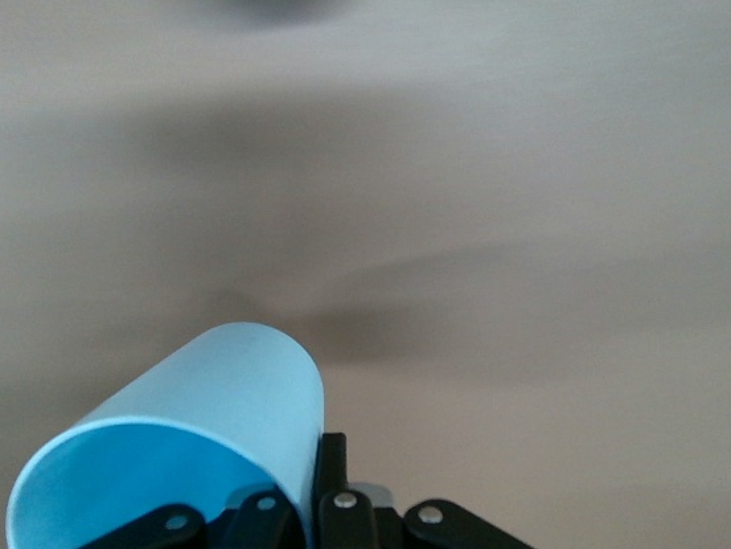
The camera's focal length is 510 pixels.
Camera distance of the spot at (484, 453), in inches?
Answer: It's 11.0 in away.
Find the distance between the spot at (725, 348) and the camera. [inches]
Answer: Approximately 10.1 in.
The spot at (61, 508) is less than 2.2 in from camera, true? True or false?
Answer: false
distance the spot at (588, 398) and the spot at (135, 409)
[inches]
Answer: The distance is about 9.0 in.
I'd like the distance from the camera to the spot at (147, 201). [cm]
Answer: It's about 23.1 cm away.
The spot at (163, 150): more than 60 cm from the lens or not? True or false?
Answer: false
